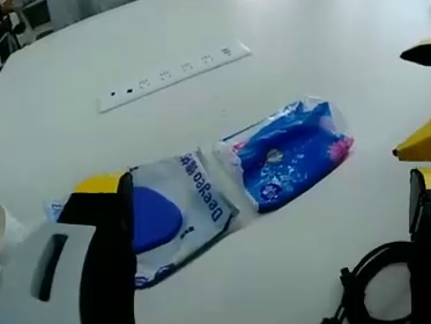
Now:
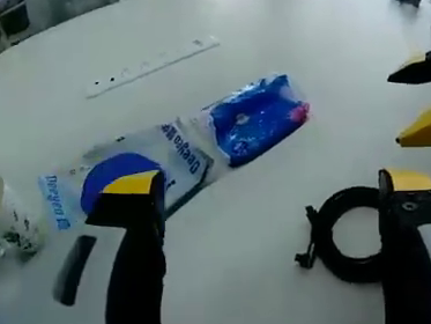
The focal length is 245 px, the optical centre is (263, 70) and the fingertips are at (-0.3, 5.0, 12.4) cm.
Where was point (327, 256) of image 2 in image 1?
[357, 323]
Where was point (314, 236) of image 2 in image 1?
[345, 301]
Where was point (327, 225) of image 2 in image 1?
[360, 287]
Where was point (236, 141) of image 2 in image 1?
[266, 184]
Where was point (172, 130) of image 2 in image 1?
[193, 164]
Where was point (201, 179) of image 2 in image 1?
[224, 228]
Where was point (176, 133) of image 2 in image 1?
[196, 169]
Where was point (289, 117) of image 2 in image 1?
[328, 155]
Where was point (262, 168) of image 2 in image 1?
[295, 216]
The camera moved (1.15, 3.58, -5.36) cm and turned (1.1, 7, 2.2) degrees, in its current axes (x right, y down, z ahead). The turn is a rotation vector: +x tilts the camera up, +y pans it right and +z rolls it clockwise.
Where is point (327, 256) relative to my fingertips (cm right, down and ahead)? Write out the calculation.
Match in image 1: (357, 323)
Lens distortion: too large to triangulate
Depth: about 16.7 cm
Right of the camera: about 5.7 cm
Down from the camera: about 16.5 cm
From the fingertips = (right, down, depth) - fingertips = (5.7, 16.5, 16.7) - (-0.3, 5.0, 12.4) = (6.0, 11.5, 4.3) cm
Would closing now pinch that exact spot? no
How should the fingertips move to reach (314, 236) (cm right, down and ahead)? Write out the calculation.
Match in image 1: (345, 301)
Lens distortion: too large to triangulate
Depth: about 18.1 cm
Right of the camera: about 4.6 cm
Down from the camera: about 14.9 cm
From the fingertips = (right, down, depth) - fingertips = (4.6, 14.9, 18.1) - (-0.3, 5.0, 12.4) = (4.9, 9.9, 5.7) cm
Would closing now pinch that exact spot? no
